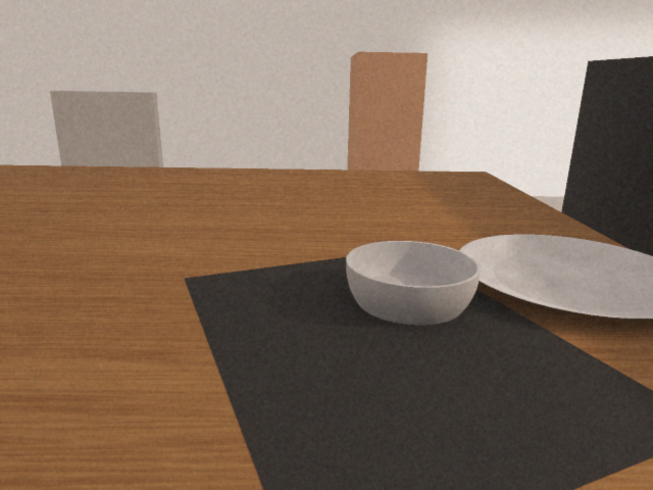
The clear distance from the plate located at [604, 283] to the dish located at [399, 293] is 0.3 in.
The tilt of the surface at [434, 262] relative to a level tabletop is 77°.
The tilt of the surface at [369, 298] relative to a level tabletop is 75°.
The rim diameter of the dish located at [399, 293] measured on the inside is 4.6 in.
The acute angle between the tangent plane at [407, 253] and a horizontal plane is 83°.
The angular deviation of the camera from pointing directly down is 71°.
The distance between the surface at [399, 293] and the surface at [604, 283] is 9.7 in.
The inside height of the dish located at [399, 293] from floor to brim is 1.3 in.
